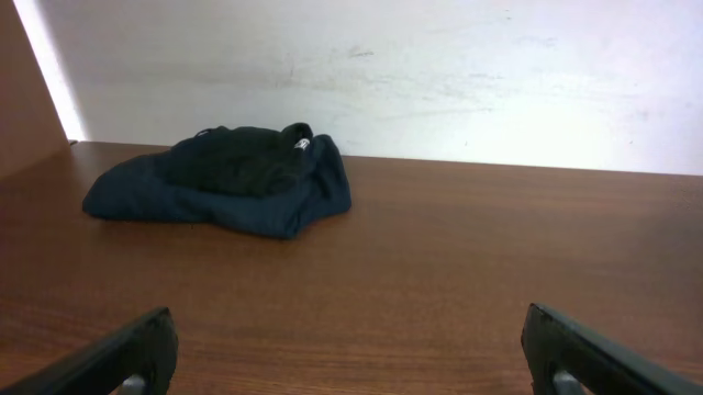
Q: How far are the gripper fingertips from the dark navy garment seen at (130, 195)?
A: roughly 40.8 centimetres
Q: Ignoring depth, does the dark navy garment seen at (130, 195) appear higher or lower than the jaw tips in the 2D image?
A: higher
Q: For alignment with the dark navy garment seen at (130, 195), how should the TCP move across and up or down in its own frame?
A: left 25.8 centimetres / down 10.6 centimetres
